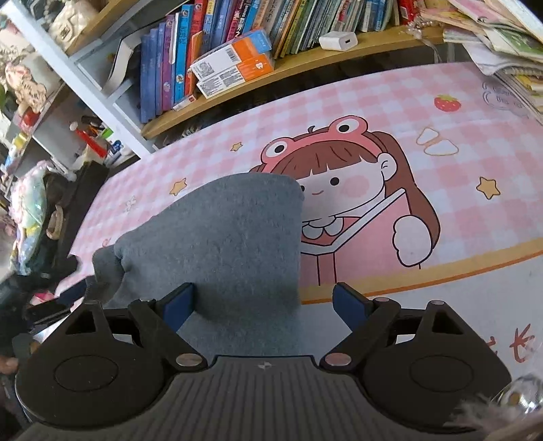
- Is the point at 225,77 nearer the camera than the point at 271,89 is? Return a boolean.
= True
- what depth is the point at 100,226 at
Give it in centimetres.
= 46.9
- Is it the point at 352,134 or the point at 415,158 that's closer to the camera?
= point at 415,158
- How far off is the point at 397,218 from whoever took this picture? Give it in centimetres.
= 19.1
